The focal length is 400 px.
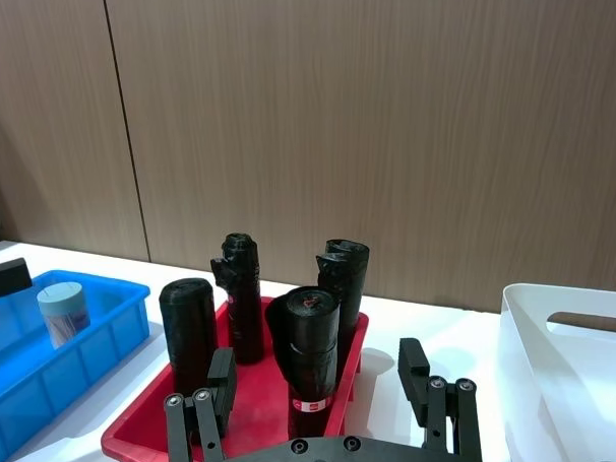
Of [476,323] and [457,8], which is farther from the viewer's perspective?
[476,323]

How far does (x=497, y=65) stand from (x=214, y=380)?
499 millimetres

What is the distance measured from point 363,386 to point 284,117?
38.2 cm

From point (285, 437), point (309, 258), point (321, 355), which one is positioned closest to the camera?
point (321, 355)

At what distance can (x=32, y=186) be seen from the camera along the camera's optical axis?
79.0cm

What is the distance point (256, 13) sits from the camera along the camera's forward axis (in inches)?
21.49

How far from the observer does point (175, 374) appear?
35.7 centimetres

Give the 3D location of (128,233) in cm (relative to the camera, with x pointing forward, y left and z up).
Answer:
(75.9, 34.1, -0.4)

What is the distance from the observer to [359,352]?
1.331ft

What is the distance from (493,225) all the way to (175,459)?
1.746 ft

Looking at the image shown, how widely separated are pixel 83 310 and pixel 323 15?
490 millimetres

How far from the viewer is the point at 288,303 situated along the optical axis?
0.32 metres

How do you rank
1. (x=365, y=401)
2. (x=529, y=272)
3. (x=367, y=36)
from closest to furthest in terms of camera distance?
(x=365, y=401) < (x=367, y=36) < (x=529, y=272)

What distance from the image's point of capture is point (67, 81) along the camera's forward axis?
0.68 m

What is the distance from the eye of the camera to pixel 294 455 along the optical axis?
111mm

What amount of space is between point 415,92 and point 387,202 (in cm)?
15.5

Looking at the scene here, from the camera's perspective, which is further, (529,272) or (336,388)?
(529,272)

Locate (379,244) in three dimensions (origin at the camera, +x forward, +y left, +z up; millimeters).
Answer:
(613, -110, -20)

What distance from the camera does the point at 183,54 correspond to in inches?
23.62

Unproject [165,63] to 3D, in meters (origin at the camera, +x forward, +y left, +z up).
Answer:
(0.615, 0.221, 0.259)

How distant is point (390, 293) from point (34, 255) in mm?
705

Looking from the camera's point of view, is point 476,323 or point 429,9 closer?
point 429,9

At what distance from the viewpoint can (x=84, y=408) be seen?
1.408 ft
